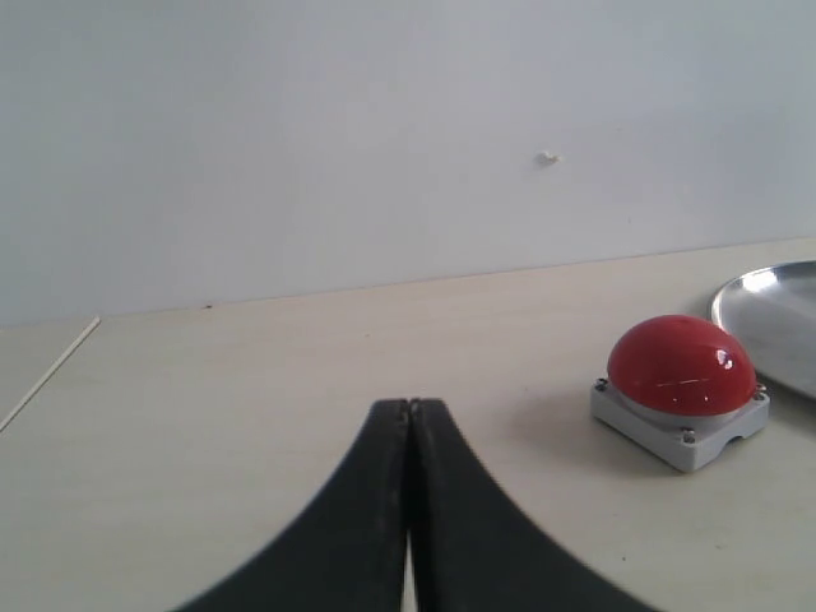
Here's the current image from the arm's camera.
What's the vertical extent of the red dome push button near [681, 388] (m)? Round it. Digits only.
0.08
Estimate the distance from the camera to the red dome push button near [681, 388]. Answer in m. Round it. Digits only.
0.40
